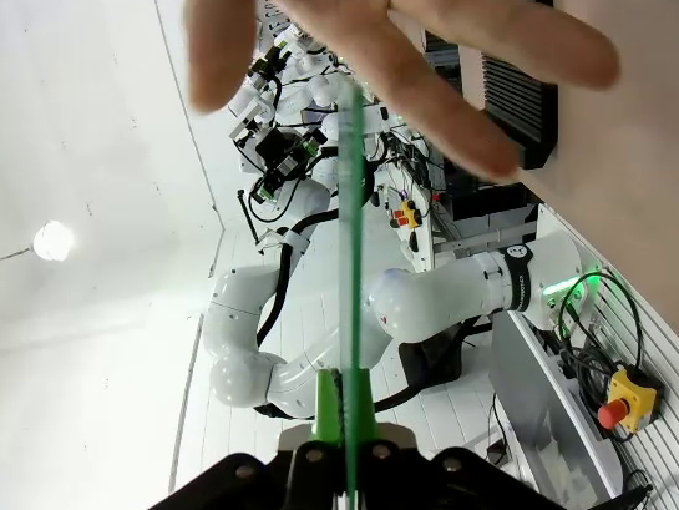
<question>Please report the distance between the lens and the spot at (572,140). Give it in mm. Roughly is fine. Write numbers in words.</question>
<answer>Four hundred seventy-three millimetres.</answer>
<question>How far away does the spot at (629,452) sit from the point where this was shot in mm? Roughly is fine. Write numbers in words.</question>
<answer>Six hundred thirty-six millimetres.</answer>
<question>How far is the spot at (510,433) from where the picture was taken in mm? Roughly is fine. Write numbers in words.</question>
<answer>One thousand one hundred forty-two millimetres.</answer>
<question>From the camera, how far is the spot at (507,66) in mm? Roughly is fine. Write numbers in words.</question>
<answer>Five hundred forty-two millimetres.</answer>
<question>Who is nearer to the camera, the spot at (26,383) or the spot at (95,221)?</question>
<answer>The spot at (26,383).</answer>
